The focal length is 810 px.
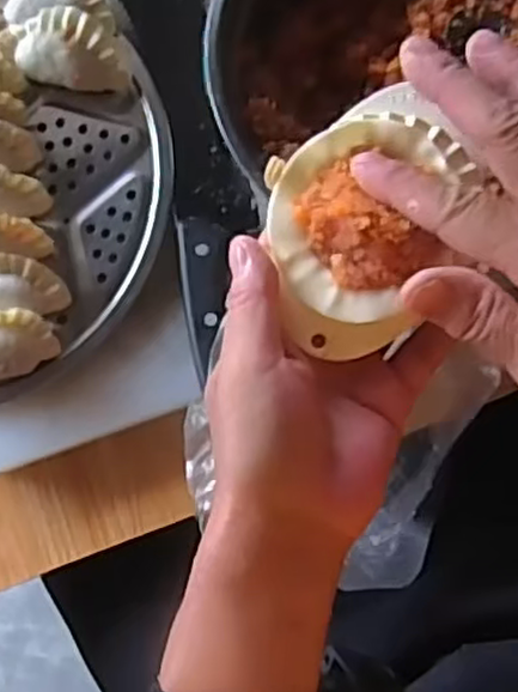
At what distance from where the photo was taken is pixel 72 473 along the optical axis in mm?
473

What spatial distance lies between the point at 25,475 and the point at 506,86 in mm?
326

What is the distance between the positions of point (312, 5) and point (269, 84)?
2.19 inches

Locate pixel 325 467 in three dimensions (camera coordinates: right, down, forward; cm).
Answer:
(2.4, 4.5, 29.9)

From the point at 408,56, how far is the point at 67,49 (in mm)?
232

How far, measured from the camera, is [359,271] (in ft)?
1.04

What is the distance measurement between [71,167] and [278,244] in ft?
0.69

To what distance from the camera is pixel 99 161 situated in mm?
480

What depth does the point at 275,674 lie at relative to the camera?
0.29 metres

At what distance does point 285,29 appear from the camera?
1.563ft

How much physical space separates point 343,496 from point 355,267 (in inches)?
3.41

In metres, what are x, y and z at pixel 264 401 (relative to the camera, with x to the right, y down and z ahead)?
(0.001, 0.020, 0.289)

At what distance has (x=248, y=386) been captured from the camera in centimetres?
29.1

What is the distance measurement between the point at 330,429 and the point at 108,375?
196mm

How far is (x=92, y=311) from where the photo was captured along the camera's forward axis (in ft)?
1.52

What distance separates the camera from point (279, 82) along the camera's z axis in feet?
1.54

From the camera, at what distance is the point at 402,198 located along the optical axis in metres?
0.31

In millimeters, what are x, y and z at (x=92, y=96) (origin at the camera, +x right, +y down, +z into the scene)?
(-100, -146, 487)
